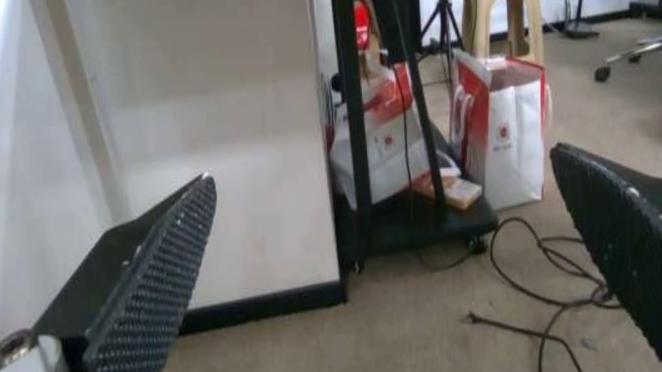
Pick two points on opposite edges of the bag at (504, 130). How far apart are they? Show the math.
Actual size ~ 27.5 cm
Edge pixels: (450, 128), (543, 132)
Apparent size = sqrt((543 - 450)**2 + (132 - 128)**2) = 93 px
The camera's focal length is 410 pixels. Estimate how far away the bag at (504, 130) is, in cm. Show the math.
Depth = focal length * actual size / apparent size = 410 * 27.5 / 93 = 121.2 cm
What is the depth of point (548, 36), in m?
2.896
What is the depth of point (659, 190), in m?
0.088
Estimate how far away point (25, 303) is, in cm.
92.5
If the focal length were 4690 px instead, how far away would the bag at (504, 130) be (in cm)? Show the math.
Depth = focal length * actual size / apparent size = 4690 * 27.5 / 93 = 1386.8 cm
